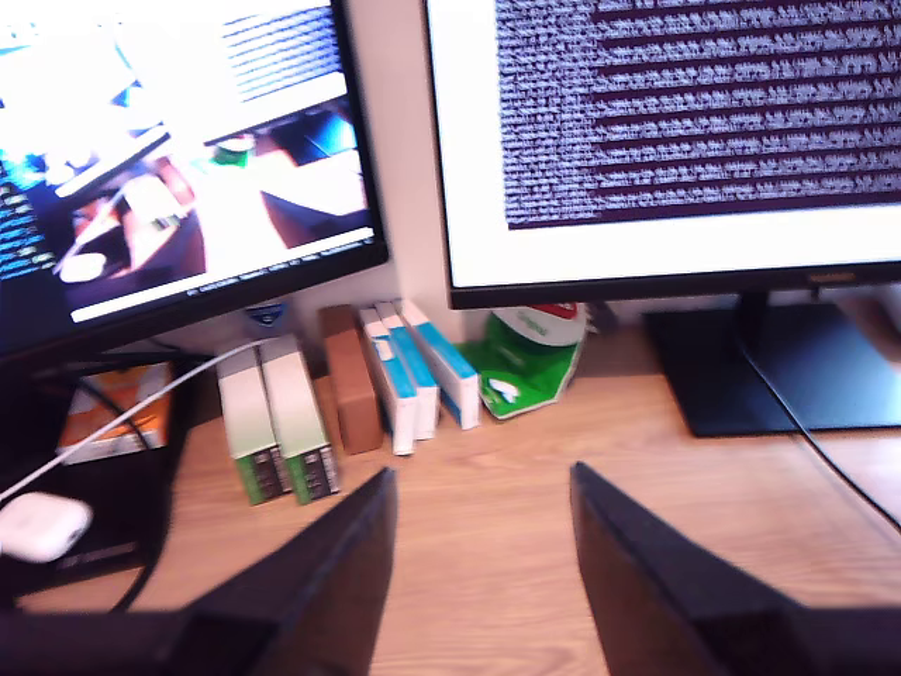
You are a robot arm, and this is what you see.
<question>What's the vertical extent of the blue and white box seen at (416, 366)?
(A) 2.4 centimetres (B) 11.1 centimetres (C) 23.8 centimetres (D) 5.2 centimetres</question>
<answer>(D)</answer>
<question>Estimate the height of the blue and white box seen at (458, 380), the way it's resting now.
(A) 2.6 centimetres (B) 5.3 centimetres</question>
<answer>(B)</answer>
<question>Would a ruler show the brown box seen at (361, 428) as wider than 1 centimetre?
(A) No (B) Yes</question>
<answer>(B)</answer>
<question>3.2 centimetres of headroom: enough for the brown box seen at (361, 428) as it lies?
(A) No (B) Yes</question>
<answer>(A)</answer>
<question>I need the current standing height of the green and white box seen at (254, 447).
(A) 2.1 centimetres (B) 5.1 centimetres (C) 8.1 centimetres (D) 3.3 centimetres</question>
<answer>(B)</answer>
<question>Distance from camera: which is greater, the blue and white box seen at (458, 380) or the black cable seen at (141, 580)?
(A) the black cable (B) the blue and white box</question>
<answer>(B)</answer>
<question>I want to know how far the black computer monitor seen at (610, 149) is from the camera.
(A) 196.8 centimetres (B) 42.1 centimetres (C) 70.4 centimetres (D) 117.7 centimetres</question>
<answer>(B)</answer>
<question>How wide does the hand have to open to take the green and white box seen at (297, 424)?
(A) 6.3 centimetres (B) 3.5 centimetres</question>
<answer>(B)</answer>
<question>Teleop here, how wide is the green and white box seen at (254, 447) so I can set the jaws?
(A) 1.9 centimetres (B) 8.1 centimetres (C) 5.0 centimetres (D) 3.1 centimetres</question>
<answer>(D)</answer>
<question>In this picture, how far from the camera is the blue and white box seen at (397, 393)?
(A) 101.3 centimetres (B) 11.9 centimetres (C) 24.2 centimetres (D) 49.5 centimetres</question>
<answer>(D)</answer>
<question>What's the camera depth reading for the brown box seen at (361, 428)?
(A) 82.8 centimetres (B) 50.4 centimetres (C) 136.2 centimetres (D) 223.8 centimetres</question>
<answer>(B)</answer>
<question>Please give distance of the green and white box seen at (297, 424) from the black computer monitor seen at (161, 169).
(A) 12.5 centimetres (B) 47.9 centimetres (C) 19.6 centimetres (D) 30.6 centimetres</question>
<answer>(C)</answer>
